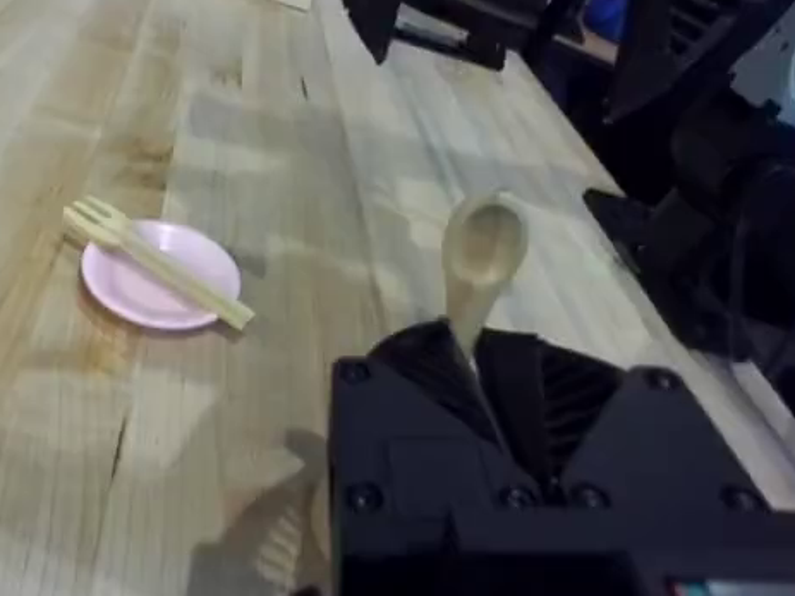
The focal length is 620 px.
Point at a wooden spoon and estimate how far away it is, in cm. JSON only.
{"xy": [479, 258], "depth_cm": 20.2}
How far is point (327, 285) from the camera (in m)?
0.372
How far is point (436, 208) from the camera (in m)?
0.487
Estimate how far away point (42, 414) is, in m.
0.252
